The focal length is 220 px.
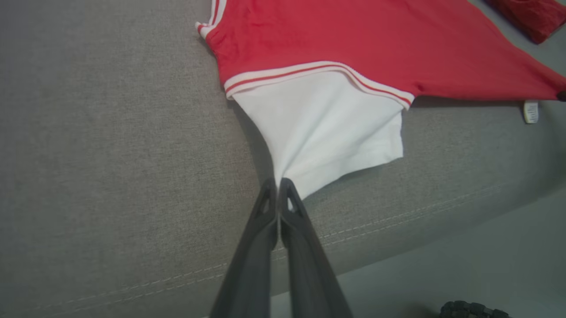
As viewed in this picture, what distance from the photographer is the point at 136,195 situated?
14.3 centimetres

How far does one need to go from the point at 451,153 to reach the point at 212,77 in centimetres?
23.2

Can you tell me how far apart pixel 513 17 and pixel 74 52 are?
61.3 cm

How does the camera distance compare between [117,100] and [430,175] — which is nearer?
[117,100]

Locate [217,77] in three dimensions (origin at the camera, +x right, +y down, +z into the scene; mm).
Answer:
(-54, -64, 183)

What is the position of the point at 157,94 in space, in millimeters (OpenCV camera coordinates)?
(-96, -46, 168)

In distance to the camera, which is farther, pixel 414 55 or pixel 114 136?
pixel 414 55

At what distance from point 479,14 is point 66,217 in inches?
20.20

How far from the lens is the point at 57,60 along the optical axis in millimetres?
166

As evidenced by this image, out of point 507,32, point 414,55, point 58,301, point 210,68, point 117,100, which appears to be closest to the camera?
point 58,301

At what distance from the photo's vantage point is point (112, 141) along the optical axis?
149 mm

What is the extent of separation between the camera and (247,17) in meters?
0.20

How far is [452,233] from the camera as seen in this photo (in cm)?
19.0

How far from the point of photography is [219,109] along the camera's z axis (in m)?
0.17

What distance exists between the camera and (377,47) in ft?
0.73

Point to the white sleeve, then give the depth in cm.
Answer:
[323,128], 15.1 cm

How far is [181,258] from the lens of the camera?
140 mm

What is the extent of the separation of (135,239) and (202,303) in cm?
5.9
